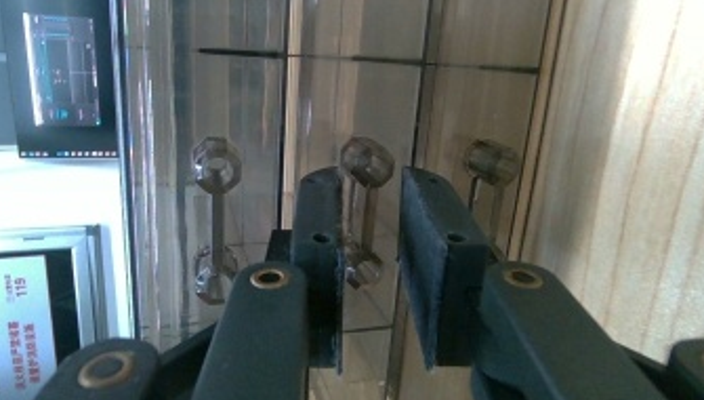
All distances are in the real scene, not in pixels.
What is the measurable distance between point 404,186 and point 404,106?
0.017 metres

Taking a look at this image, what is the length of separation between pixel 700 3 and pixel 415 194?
66mm

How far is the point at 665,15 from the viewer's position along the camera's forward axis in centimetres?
9.5

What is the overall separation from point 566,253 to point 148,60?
109mm

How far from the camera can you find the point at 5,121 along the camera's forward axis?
163.6 centimetres

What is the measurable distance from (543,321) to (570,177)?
0.069 metres

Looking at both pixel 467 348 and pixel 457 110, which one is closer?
pixel 467 348

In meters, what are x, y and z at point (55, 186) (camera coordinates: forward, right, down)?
(1.416, -0.962, -0.044)

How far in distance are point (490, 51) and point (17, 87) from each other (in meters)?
1.924

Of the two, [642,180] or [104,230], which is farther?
[104,230]

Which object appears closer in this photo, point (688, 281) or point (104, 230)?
point (688, 281)

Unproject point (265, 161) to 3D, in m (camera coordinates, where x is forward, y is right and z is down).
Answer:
(0.091, -0.017, -0.008)

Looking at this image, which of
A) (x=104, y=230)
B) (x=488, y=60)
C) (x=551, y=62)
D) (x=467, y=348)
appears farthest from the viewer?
(x=104, y=230)

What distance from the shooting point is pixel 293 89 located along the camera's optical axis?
8.8 centimetres

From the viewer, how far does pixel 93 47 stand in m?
1.569

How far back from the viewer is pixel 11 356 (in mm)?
1370

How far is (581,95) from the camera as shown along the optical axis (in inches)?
4.54

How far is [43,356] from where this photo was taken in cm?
140.7

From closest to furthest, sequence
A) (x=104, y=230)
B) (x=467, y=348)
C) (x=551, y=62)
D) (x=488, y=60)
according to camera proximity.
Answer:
(x=467, y=348) → (x=488, y=60) → (x=551, y=62) → (x=104, y=230)

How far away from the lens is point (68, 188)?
139.9cm

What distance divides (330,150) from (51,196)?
62.69 inches

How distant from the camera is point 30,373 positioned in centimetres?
141.1

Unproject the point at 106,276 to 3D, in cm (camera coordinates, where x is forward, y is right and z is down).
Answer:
(139.5, -77.4, 24.1)
